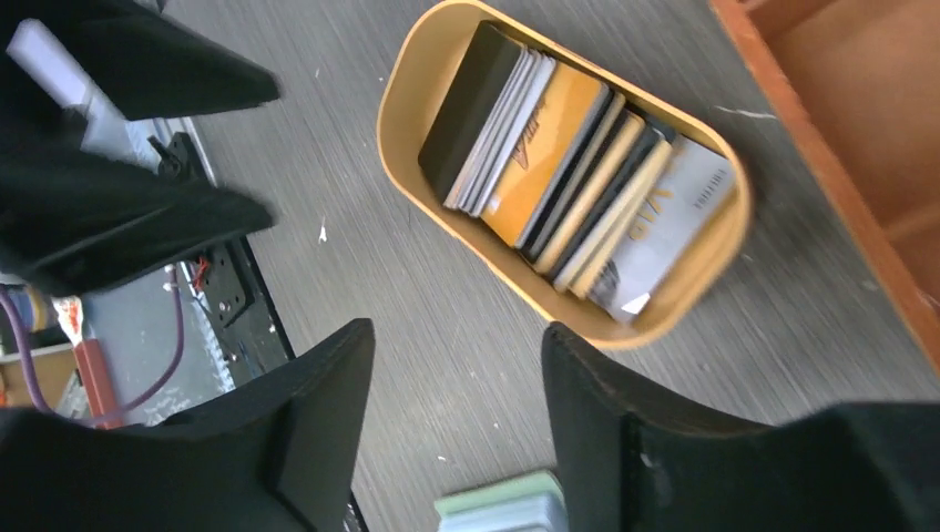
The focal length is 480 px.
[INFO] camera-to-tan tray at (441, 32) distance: 0.248 m
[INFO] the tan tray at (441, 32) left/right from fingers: Left: 0.008 m
